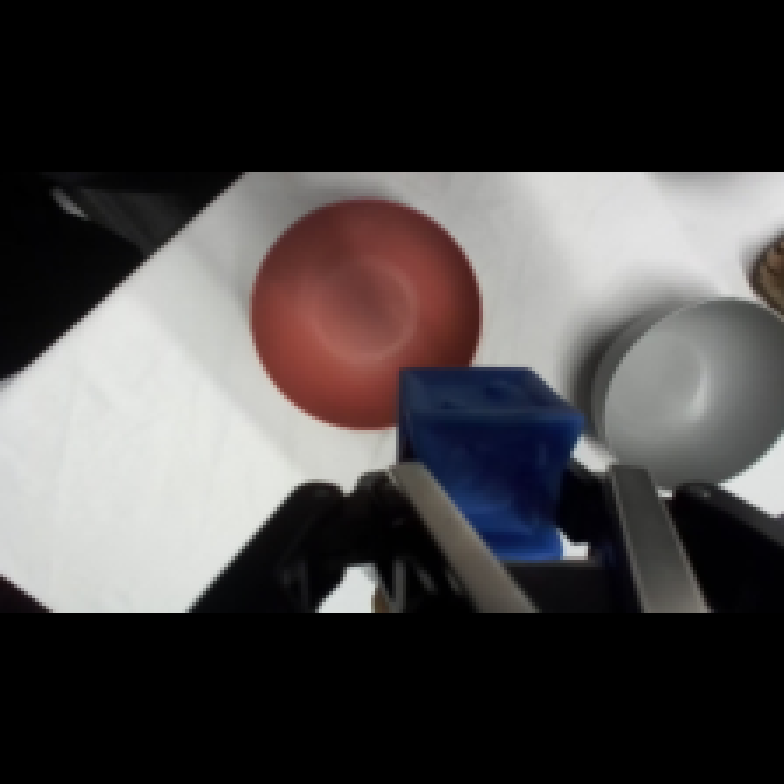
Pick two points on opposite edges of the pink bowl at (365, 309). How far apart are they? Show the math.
Actual size ≈ 17.1 cm
Edges: (273, 381), (450, 238)
Size in pixels = √((450 − 273)² + (381 − 238)²) = 228 px
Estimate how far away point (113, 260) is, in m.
1.090
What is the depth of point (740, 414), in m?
0.392
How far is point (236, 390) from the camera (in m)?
0.381
